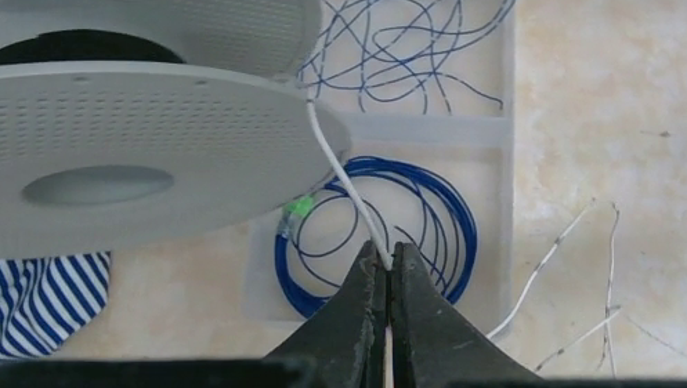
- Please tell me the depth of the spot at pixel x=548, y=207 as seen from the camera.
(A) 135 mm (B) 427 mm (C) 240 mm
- B
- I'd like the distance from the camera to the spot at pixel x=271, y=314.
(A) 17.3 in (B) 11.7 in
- A
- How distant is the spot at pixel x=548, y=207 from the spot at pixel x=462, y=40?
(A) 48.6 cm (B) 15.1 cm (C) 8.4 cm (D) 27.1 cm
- B
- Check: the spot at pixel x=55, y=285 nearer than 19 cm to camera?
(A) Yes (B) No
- B
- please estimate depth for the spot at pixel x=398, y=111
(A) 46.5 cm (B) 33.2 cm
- A
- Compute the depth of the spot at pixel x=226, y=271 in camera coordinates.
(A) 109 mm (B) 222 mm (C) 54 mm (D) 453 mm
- D
